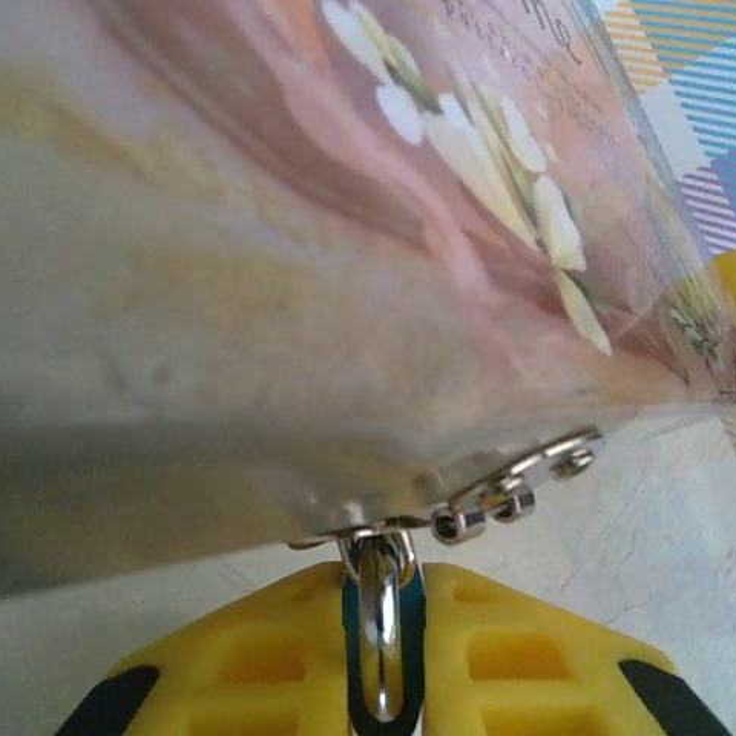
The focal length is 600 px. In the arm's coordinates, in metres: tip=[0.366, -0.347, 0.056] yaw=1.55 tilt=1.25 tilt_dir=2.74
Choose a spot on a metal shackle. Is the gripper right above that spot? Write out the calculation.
Metal shackle: at (382, 615)
Where the gripper would land: (246, 632)
Error right in the image ~ -0.018 m (measured parallel to the ground, though from here the point appears right of the landing spot)
Error up in the image ~ -0.008 m (measured parallel to the ground, though from here the point appears above the landing spot)
Image right, in the arm's axes = (cos(yaw), sin(yaw)) = (cos(1.55), sin(1.55)) = (0.021, 1.000)
Image up, in the arm's axes = (-sin(yaw), cos(yaw)) = (-1.000, 0.021)
Move = error right * image right + error up * image up = -0.018 * (0.021, 1.000) + (-0.008) * (-1.000, 0.021) = (0.008, -0.018) m
Goal = tip + move = (0.366, -0.347) + (0.008, -0.018) = (0.374, -0.365) m
Distance to move = sqrt(0.008**2 + (-0.018)**2) = 0.01970 m
Lined up (within 0.02 m)? 0.01970 < 0.02, so yes
